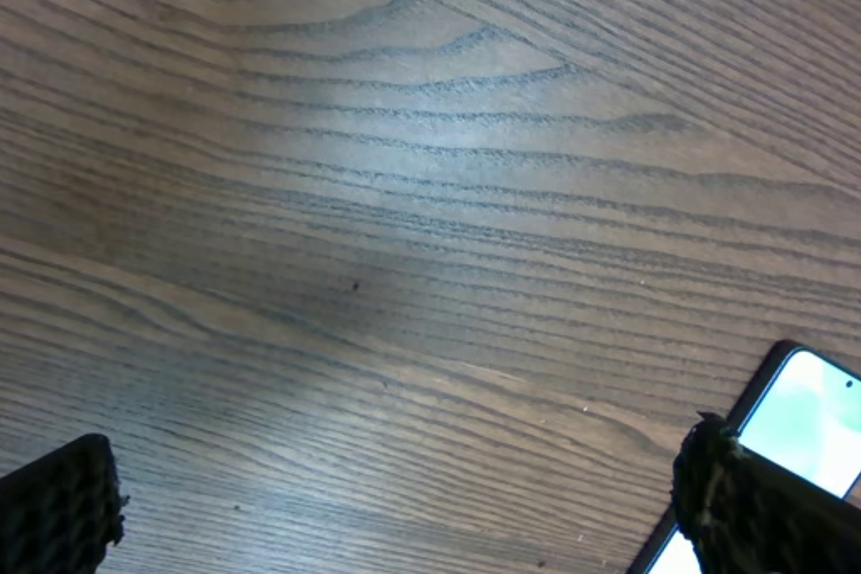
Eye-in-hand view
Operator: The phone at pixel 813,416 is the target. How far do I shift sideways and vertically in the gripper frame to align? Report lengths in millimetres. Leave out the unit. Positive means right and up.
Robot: (194, -93)
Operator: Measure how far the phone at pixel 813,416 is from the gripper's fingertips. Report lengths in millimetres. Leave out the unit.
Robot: 246
